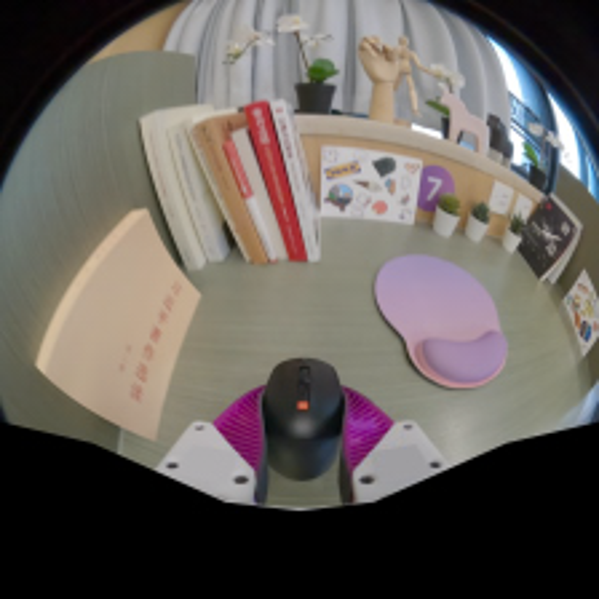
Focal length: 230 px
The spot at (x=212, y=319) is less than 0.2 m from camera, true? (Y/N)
N
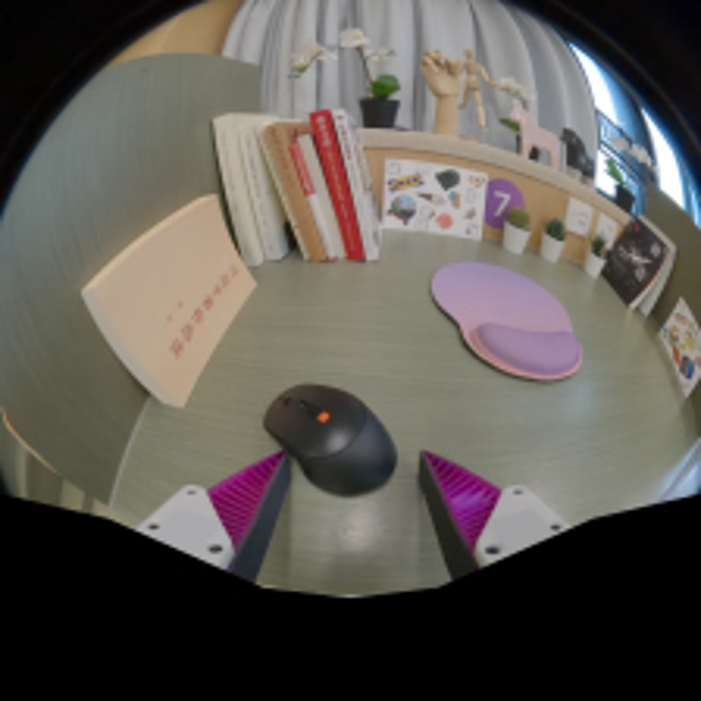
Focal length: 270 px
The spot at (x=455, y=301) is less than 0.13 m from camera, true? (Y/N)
N
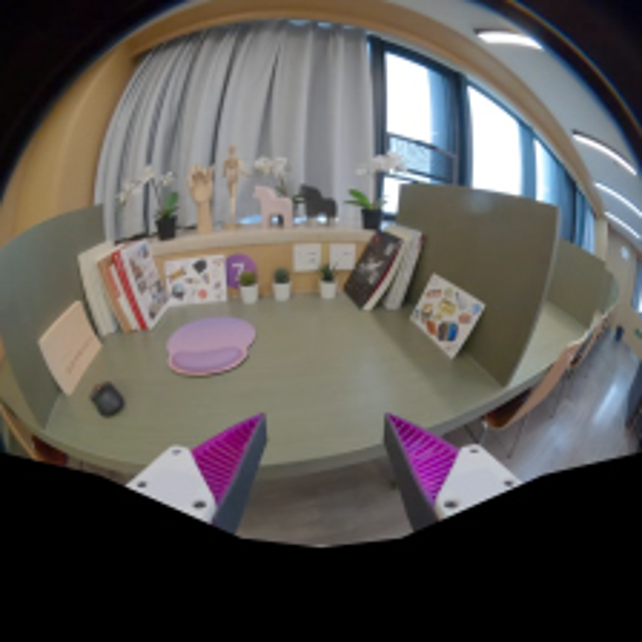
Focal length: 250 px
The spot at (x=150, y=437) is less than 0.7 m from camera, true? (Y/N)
Y
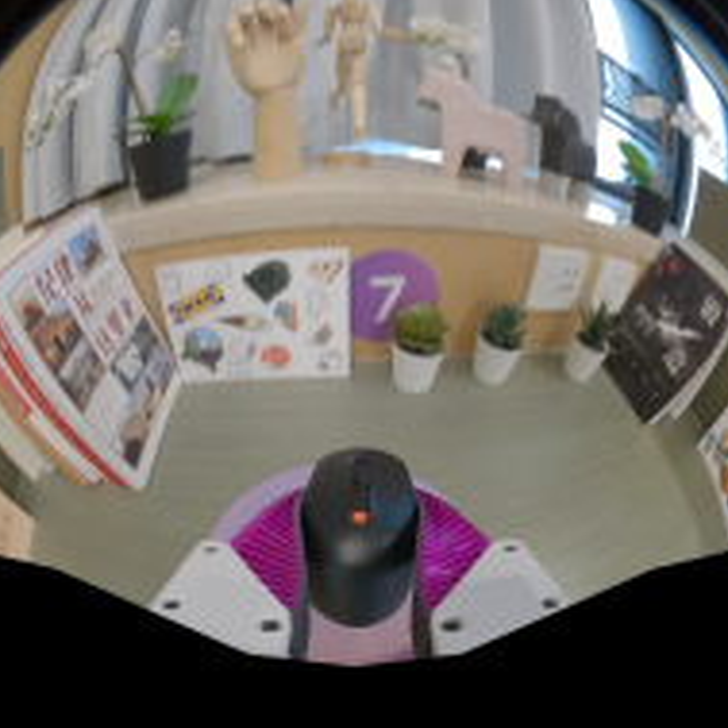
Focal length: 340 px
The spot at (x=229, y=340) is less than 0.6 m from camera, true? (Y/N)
Y
